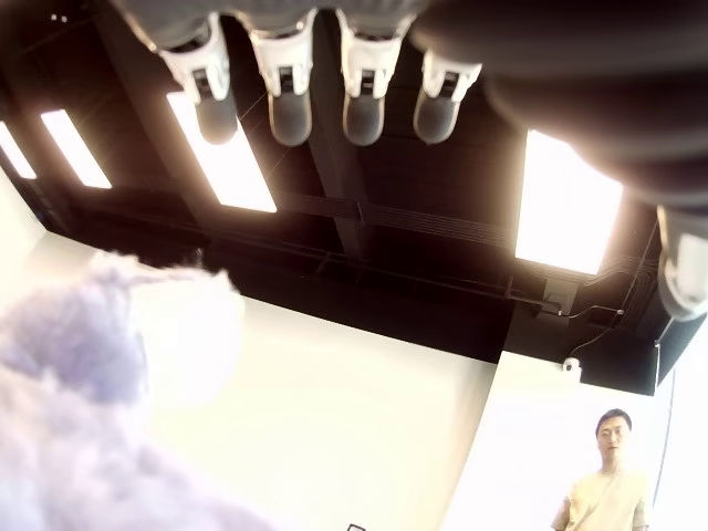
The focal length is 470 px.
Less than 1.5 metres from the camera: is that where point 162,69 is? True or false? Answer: False.
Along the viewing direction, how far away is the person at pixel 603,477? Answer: 1.62 metres.
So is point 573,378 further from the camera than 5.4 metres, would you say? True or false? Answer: False.
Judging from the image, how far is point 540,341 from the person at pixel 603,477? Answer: 2.15 metres.
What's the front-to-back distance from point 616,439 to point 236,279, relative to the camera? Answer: 2.39 metres.
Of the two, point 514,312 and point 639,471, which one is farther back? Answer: Point 514,312.
